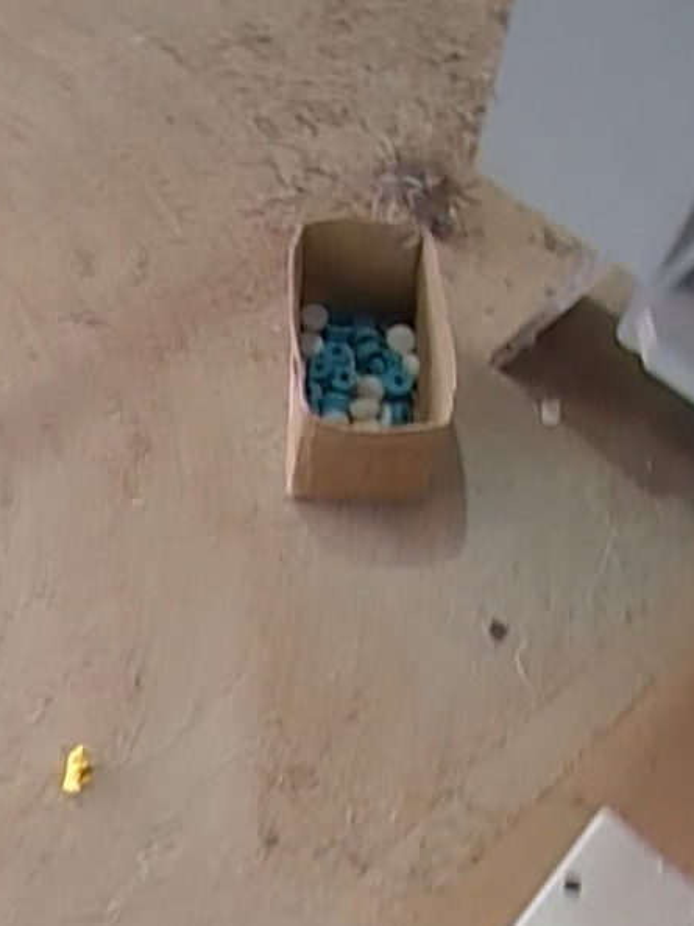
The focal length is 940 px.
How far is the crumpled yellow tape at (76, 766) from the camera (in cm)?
89.1
